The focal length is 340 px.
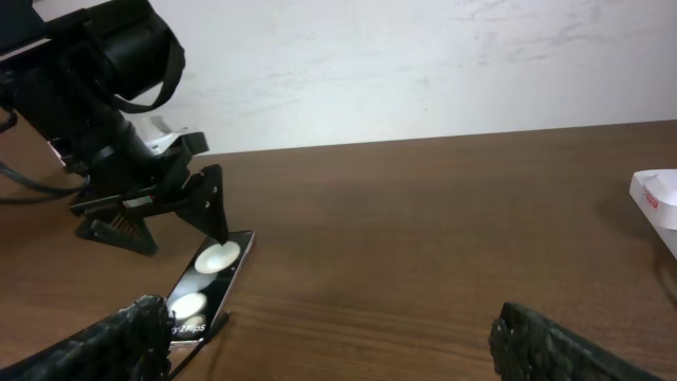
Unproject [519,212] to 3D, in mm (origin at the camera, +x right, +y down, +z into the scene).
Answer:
(207, 26, 384)

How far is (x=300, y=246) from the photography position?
1.353ft

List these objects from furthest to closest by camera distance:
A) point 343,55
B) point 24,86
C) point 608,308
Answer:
point 343,55, point 608,308, point 24,86

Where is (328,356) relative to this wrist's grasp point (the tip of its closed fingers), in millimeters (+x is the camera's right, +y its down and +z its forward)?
(-5, 100, 182)

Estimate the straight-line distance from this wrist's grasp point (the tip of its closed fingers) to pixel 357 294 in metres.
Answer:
0.244

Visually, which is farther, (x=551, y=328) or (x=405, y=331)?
(x=405, y=331)

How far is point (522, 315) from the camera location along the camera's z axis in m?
0.083

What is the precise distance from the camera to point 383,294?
32.2 centimetres

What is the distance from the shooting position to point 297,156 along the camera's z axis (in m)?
0.658

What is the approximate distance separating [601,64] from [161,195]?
0.585 meters

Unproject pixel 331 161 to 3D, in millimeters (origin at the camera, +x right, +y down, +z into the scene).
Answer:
(-7, -49, 607)

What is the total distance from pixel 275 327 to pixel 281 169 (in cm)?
34.8

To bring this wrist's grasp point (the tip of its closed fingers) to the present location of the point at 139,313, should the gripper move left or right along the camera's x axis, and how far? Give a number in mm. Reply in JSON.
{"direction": "left", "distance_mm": 46}

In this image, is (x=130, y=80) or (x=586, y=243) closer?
(x=130, y=80)

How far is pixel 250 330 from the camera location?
31.6 centimetres

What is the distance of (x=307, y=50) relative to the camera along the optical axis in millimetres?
589

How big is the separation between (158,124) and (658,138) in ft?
2.904

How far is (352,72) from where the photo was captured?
1.924 ft

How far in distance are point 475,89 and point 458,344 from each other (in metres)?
0.417

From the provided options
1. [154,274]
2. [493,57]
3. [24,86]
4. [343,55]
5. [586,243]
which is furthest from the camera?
[343,55]

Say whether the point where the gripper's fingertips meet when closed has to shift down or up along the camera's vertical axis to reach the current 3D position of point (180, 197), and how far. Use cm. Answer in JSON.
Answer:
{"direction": "up", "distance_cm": 2.8}

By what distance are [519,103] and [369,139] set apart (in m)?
0.253

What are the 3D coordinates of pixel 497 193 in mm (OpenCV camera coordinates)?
(201, 5, 423)

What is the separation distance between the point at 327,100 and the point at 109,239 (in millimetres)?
416

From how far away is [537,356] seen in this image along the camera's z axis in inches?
3.00

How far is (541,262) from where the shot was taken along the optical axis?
315 millimetres

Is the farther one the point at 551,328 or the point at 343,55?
the point at 343,55
